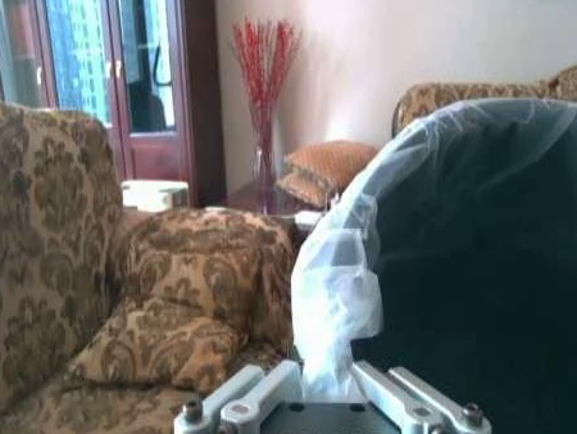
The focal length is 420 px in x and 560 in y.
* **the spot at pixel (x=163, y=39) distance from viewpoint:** 2.41 m
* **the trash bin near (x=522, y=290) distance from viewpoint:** 0.26 m
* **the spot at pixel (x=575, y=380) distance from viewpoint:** 0.26 m
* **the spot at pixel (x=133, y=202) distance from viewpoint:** 2.16 m
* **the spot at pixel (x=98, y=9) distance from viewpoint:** 2.44 m
